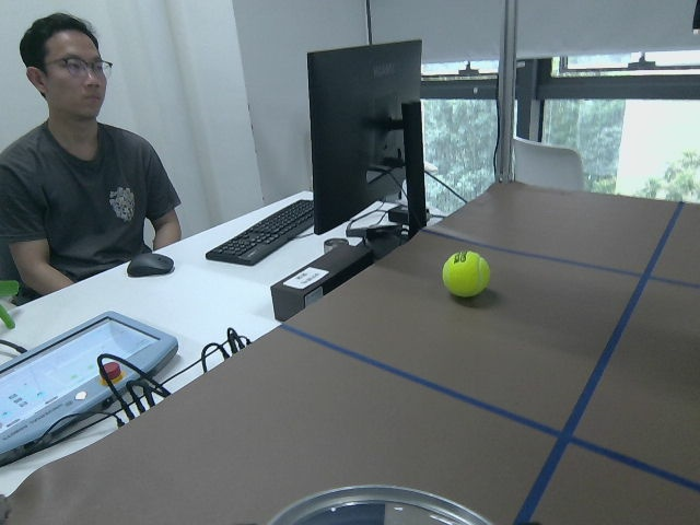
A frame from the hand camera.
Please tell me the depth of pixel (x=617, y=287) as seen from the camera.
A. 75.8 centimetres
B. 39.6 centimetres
A. 75.8 centimetres
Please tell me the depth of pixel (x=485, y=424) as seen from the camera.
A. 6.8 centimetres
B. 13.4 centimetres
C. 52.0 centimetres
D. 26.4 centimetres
C. 52.0 centimetres
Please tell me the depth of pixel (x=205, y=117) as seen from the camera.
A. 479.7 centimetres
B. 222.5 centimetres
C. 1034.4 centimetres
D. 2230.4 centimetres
B. 222.5 centimetres
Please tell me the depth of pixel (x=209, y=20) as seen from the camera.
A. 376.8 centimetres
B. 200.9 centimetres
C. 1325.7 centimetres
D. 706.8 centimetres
B. 200.9 centimetres
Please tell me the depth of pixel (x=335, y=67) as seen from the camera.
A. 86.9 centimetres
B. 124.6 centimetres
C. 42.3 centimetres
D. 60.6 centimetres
A. 86.9 centimetres
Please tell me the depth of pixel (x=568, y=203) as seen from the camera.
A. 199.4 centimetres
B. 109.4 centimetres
B. 109.4 centimetres
